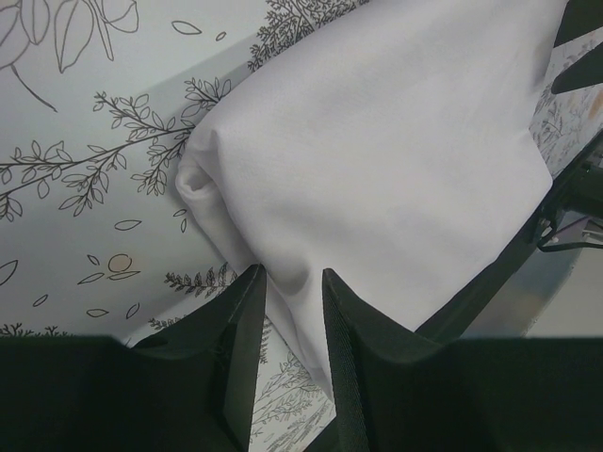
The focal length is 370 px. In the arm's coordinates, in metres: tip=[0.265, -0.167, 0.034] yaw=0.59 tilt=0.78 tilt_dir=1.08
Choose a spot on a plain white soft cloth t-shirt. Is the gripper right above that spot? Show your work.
Plain white soft cloth t-shirt: at (375, 157)
Going straight down, the gripper lands at: (290, 273)
Offset right in the picture ≈ 0.046 m
Offset up in the picture ≈ 0.039 m
Picture right, in the arm's axes = (cos(yaw), sin(yaw)) = (cos(0.59), sin(0.59)) = (0.831, 0.556)
Picture up, in the arm's axes = (-sin(yaw), cos(yaw)) = (-0.556, 0.831)
Move = offset right × picture right + offset up × picture up = 0.046 × (0.831, 0.556) + 0.039 × (-0.556, 0.831) = (0.017, 0.058) m
New position = tip + move = (0.265, -0.167) + (0.017, 0.058) = (0.282, -0.109) m
Length of the move = √(0.017² + 0.058²) = 0.060 m
Lined up (within 0.02 m)? 0.060 ≥ 0.02, so no
